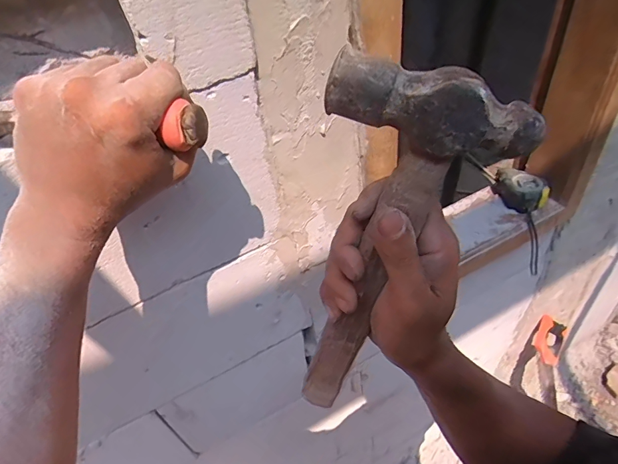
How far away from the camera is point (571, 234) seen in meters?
0.90

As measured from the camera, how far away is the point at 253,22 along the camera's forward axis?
0.32 m

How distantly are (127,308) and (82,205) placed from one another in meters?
0.22

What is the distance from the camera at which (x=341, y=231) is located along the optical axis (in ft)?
0.86

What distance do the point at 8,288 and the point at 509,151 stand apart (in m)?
0.28

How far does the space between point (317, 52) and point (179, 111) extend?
18.0cm

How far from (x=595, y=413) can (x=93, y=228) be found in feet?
5.24

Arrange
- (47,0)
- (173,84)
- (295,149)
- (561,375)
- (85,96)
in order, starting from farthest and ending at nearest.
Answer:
(561,375) → (295,149) → (47,0) → (173,84) → (85,96)

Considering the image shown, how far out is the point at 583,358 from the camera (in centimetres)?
138.4

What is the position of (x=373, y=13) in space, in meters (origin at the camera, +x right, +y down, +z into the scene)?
(0.056, -0.188, 0.345)

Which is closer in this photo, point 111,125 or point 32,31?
point 111,125

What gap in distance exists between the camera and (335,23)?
1.180ft

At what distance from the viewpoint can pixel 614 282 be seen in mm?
1191

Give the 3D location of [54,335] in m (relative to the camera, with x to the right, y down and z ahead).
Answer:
(-0.150, 0.061, 0.236)

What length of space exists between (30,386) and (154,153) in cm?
14.9

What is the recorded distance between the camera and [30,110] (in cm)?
22.2

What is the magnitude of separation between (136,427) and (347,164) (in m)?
0.46

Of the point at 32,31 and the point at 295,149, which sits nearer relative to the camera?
the point at 32,31

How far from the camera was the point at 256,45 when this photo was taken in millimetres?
331

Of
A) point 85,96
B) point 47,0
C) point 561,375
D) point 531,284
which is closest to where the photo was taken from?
point 85,96

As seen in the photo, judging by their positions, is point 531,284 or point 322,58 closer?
point 322,58

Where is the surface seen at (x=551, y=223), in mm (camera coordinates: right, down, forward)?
(458, -17, 758)

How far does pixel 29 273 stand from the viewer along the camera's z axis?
0.769 feet
